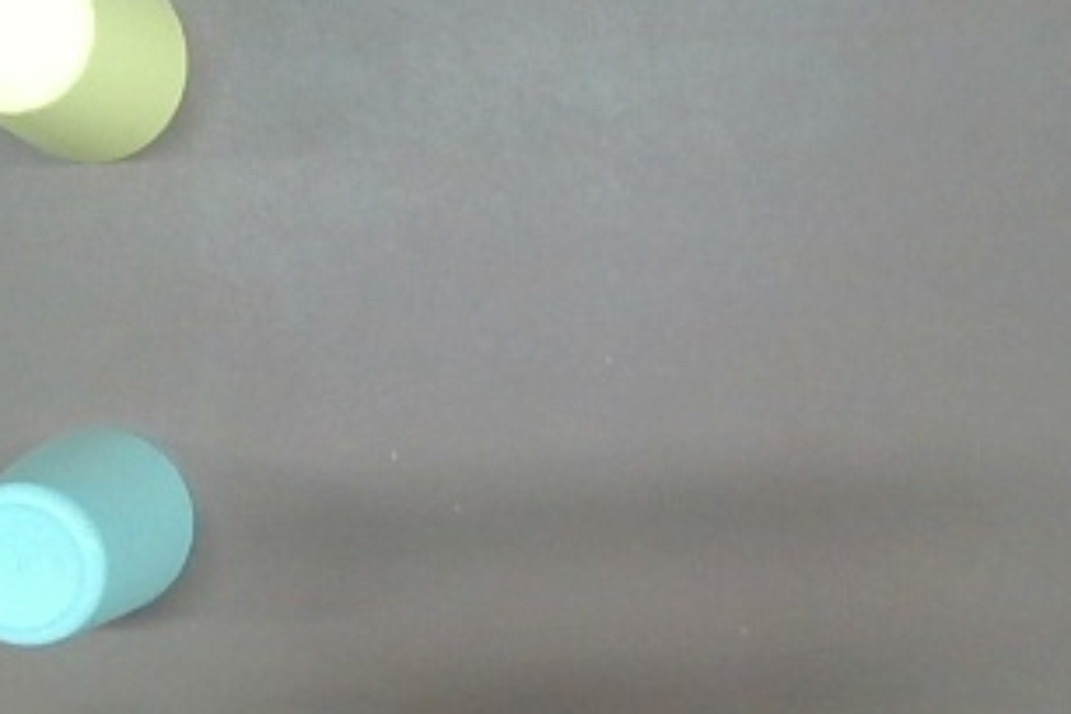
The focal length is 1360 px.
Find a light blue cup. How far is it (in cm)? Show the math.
Location: (71, 544)
Endpoints: (25, 455), (108, 621)
Span in the image = sqrt((108 - 25)^2 + (621 - 455)^2) = 186 px
True span ≈ 6.7 cm
Distance = focal length * true span / span in the image = 1360 * 6.7 / 186 = 49.0 cm
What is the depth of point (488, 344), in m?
0.524
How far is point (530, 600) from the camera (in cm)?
54.2
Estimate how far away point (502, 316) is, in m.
0.523
